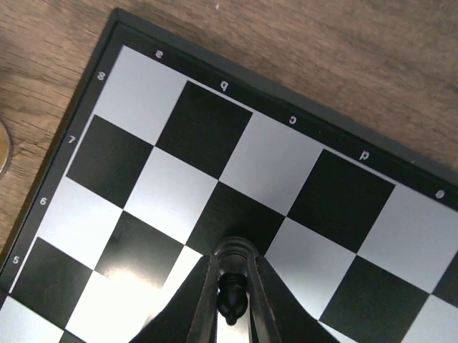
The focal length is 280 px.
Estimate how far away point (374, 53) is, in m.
0.124
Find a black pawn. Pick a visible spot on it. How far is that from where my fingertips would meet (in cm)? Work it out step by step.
Where the fingertips would meet: at (232, 272), depth: about 9.5 cm
Black pawn: at (232, 300), depth: about 7.9 cm
Ahead = object depth - fingertip depth = 7.9 - 9.5 = -1.6 cm
Right of the fingertips: about 0.0 cm
Down from the fingertips: about 0.2 cm
Total distance = sqrt(ahead^2 + right^2 + down^2) = sqrt((-1.6)^2 + 0.0^2 + 0.2^2) = 1.6 cm
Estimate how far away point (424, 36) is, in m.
0.122
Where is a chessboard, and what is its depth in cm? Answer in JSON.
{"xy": [180, 153], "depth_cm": 11.9}
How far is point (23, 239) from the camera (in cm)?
13.0
